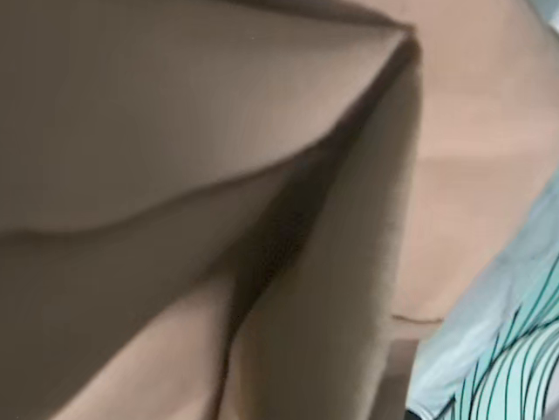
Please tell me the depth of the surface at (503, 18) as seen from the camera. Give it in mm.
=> Maybe 108 millimeters.
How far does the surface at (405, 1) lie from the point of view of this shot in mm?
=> The camera is 84 millimeters from the surface at (405, 1).
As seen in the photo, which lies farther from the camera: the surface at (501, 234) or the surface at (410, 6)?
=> The surface at (501, 234).
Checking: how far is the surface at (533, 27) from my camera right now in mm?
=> About 120 millimeters from the camera.
